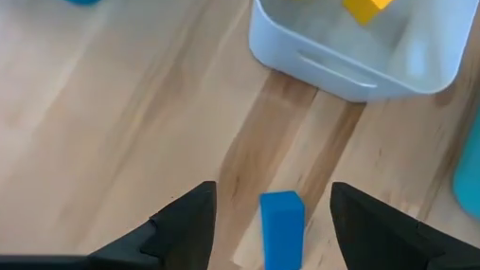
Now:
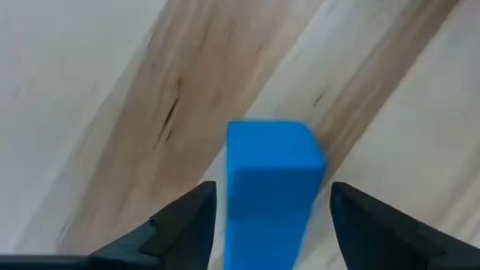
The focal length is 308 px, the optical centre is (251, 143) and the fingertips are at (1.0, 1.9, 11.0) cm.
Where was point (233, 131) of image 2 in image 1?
[262, 198]
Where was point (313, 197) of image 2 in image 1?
[303, 228]
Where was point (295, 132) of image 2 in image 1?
[291, 195]
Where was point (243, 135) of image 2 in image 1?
[267, 199]
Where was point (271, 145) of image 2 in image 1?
[281, 201]
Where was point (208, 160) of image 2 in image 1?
[252, 214]
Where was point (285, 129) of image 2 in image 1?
[286, 194]
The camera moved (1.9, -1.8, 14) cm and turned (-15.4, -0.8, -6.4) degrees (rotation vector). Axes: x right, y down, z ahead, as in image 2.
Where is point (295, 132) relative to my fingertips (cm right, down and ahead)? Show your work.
Same point in image 1: (291, 195)
Lens distortion: small
Without the rotation = (291, 195) rotated by (15.4, 0.8, 6.4) degrees = (294, 116)
Disparity in y = 116 - 132 = -16 px
Pixels from centre = 116 - 143 = -27 px
Depth = (focal length * move down - pixels from centre * move ahead) / disparity = (308 * (-1.8) - (-27) * 14) / (-16) = (-554.4 - (-378)) / (-16) = -176.4 / (-16) = 11.0 cm
Right of the camera = (x - centre x) * depth / focal length = (295 - 251) * 11.0 / 308 = 1.6 cm
Down from the camera = (y - centre y) * depth / focal length = (132 - 143) * 11.0 / 308 = -0.4 cm
From the fingertips = (right, down, depth) - fingertips = (1.6, -0.4, 11.0) - (1.0, 1.9, 11.0) = (0.6, -2.3, 0.0) cm
Between the fingers? no
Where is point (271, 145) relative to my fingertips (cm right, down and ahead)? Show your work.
Same point in image 1: (281, 201)
Lens distortion: small
Without the rotation = (281, 201) rotated by (15.4, 0.8, 6.4) degrees = (283, 121)
Disparity in y = 121 - 145 = -24 px
Pixels from centre = 121 - 143 = -22 px
Depth = (focal length * move down - pixels from centre * move ahead) / disparity = (308 * (-1.8) - (-22) * 14) / (-24) = (-554.4 - (-308)) / (-24) = -246.4 / (-24) = 10.3 cm
Right of the camera = (x - centre x) * depth / focal length = (271 - 251) * 10.3 / 308 = 0.7 cm
Down from the camera = (y - centre y) * depth / focal length = (145 - 143) * 10.3 / 308 = 0.1 cm
From the fingertips = (right, down, depth) - fingertips = (0.7, 0.1, 10.3) - (1.0, 1.9, 11.0) = (-0.3, -1.8, -0.7) cm
Between the fingers? no
